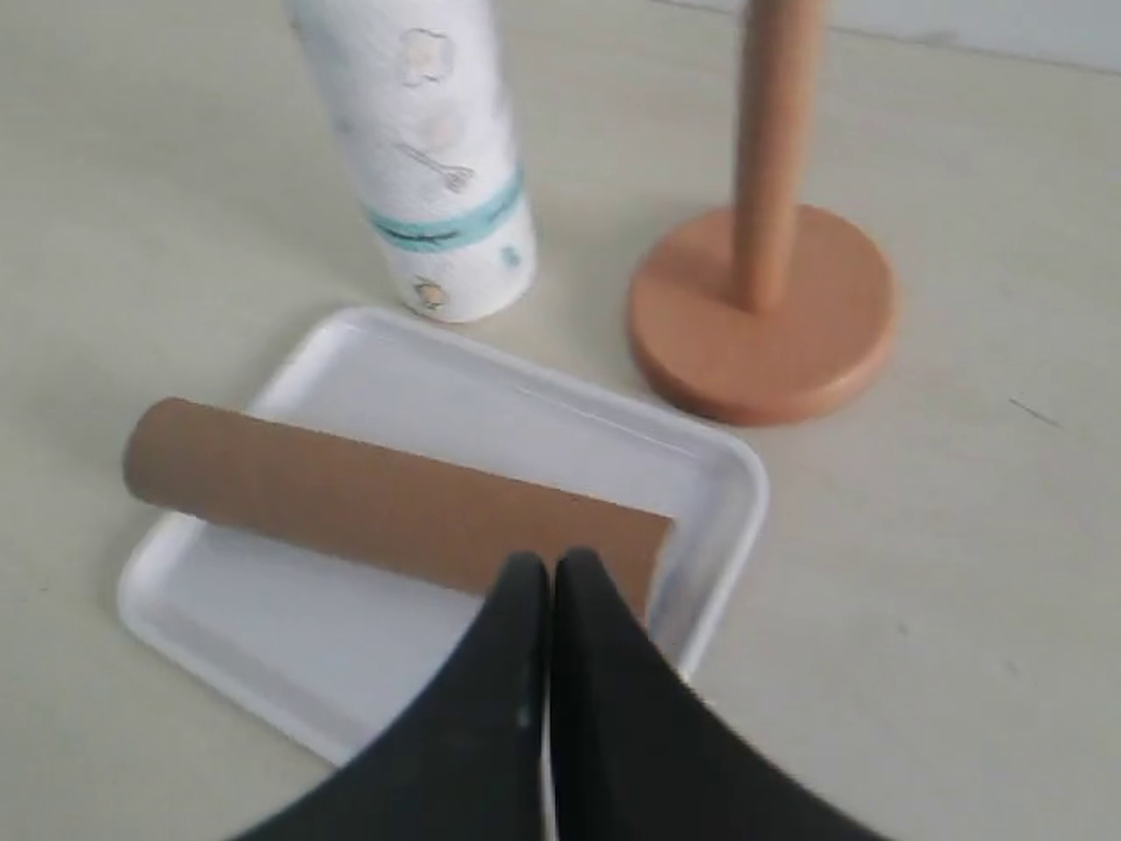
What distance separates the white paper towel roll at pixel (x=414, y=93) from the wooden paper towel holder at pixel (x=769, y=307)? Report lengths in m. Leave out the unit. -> 0.190
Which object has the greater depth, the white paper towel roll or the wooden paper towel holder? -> wooden paper towel holder
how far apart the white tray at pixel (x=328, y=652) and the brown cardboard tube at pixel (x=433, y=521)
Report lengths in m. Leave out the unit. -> 0.084
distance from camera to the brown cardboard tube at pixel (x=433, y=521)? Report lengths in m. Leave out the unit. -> 0.351
